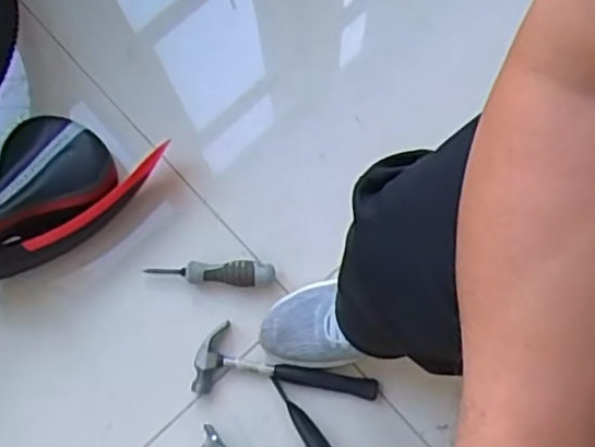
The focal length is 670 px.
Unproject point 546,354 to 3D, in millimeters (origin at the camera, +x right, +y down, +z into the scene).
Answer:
(107, 56, 283)

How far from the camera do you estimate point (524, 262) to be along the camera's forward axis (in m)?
0.28

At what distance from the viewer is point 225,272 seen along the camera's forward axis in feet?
2.73

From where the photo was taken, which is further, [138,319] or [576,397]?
[138,319]

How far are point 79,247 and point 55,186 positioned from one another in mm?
86

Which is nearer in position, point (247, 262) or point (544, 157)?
point (544, 157)

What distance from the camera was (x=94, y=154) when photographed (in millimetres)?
815

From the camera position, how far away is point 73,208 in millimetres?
793

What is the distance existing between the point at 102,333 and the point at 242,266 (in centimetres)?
19.8

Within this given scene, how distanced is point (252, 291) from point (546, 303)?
0.59 m

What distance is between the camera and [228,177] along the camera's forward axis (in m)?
0.85

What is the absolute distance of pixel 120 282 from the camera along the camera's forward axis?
84.0 cm

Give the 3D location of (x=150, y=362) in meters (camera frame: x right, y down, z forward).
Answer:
(-0.185, 0.174, 0.835)

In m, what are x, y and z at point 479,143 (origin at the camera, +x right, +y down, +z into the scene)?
(0.082, -0.036, 0.300)

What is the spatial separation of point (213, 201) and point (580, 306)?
627mm

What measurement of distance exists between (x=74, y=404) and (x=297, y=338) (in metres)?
0.29

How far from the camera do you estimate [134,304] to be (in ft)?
2.75

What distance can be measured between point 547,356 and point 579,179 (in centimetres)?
7.6

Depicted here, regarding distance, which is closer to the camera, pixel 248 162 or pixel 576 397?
pixel 576 397

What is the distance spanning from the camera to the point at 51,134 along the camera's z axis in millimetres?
814

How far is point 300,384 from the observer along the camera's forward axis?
0.82 meters
